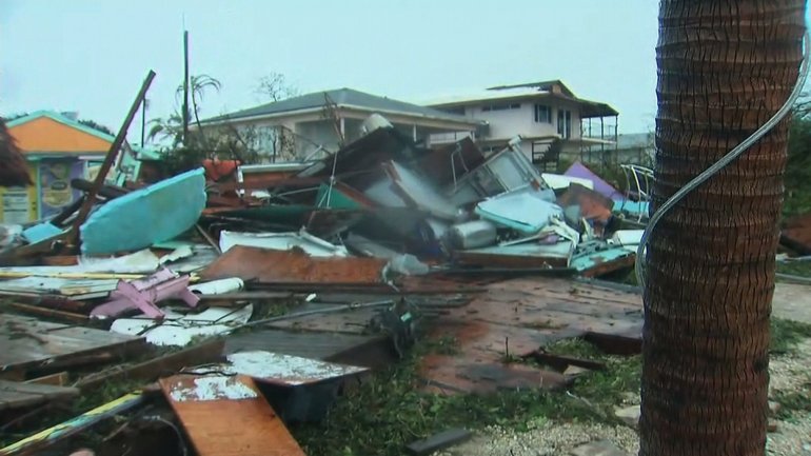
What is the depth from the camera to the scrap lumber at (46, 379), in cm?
356.1
